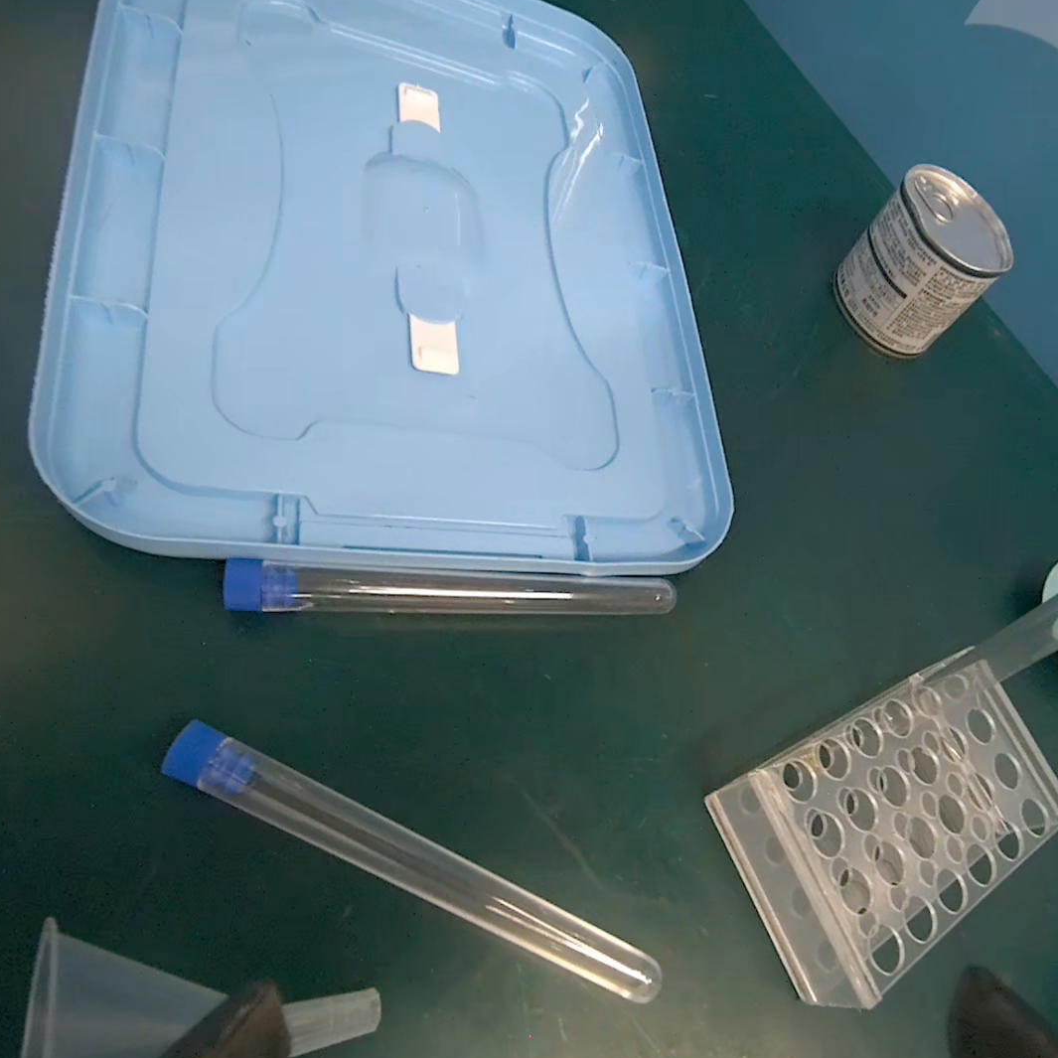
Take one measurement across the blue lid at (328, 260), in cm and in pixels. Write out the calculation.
True size ≈ 25.5 cm
Opposite edges: (55, 252), (681, 271)
Size in the image = sqrt((681 - 55)^2 + (271 - 252)^2) = 626 px
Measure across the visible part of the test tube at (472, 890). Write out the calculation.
True size ≈ 16.4 cm
Opposite edges: (173, 743), (659, 982)
Size in the image = sqrt((659 - 173)^2 + (982 - 743)^2) = 542 px
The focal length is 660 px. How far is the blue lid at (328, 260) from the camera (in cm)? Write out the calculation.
Depth = focal length * true size / size in the image = 660 * 25.5 / 626 = 26.9 cm
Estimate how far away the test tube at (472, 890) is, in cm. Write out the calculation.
Depth = focal length * true size / size in the image = 660 * 16.4 / 542 = 20.0 cm
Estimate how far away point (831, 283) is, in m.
0.410
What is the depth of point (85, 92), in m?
0.247
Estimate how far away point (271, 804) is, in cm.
19.9
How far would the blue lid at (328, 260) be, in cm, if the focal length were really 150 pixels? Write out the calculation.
Depth = focal length * true size / size in the image = 150 * 25.5 / 626 = 6.1 cm
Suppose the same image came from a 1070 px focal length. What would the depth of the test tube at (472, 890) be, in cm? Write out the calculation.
Depth = focal length * true size / size in the image = 1070 * 16.4 / 542 = 32.4 cm
